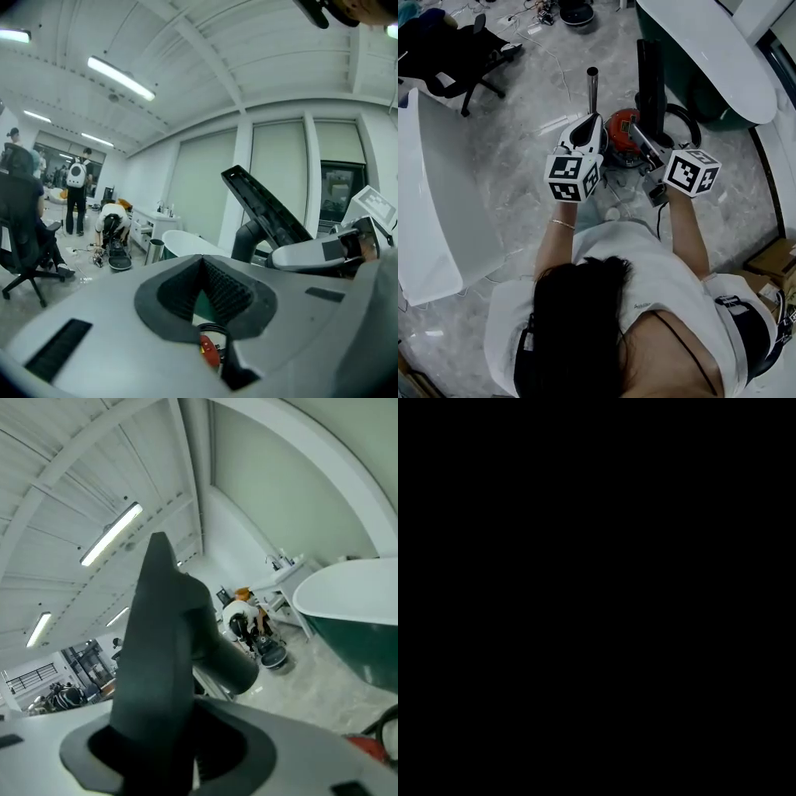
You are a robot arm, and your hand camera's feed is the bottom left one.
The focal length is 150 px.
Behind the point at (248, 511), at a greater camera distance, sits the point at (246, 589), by 1.53 m.
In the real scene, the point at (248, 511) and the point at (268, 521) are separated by 0.40 m, point to point.
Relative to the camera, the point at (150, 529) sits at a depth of 2.67 m.
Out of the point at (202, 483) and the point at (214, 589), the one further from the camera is the point at (214, 589).
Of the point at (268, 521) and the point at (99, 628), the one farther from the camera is the point at (99, 628).
